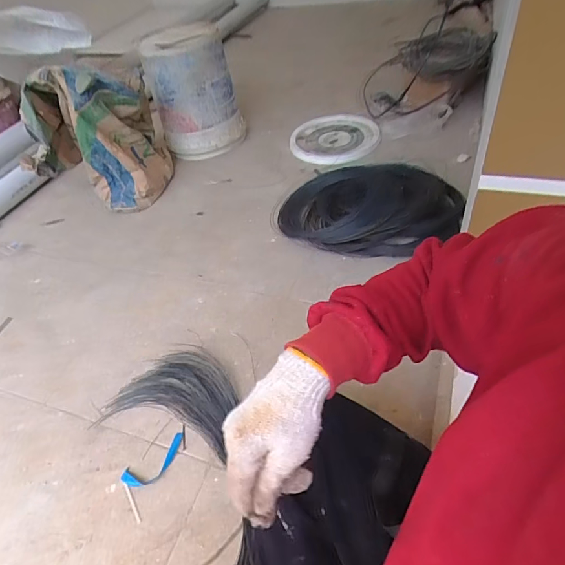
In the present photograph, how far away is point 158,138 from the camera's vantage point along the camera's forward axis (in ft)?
4.077

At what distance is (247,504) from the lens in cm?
33.8

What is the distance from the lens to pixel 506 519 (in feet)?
0.730

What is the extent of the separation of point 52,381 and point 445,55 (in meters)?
1.589

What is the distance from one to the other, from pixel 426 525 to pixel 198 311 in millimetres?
699

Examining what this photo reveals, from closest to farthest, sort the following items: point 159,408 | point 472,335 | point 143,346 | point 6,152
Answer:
point 472,335
point 159,408
point 143,346
point 6,152

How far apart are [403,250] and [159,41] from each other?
0.812 metres

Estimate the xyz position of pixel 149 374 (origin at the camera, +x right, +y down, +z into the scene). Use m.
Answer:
(-0.271, 0.187, 0.830)

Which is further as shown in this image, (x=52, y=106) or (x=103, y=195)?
(x=103, y=195)

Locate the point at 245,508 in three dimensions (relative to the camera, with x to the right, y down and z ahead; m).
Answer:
(-0.031, 0.186, 0.337)

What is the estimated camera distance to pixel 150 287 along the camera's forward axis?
970mm

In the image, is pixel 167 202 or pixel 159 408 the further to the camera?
pixel 167 202

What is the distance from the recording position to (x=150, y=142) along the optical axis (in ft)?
3.920

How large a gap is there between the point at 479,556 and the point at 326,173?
1.125 metres

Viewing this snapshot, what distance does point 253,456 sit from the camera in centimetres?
32.9

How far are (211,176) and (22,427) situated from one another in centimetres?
85.7

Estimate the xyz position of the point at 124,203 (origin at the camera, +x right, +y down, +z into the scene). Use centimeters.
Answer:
(-46.6, -23.1, 120.4)

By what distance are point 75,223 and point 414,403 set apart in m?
1.011

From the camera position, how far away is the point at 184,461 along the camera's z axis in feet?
2.357

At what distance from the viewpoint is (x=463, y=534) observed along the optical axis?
0.253m

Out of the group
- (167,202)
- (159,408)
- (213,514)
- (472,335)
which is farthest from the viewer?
(167,202)

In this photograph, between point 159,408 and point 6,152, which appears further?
point 6,152

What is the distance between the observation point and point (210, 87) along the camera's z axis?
1233 mm
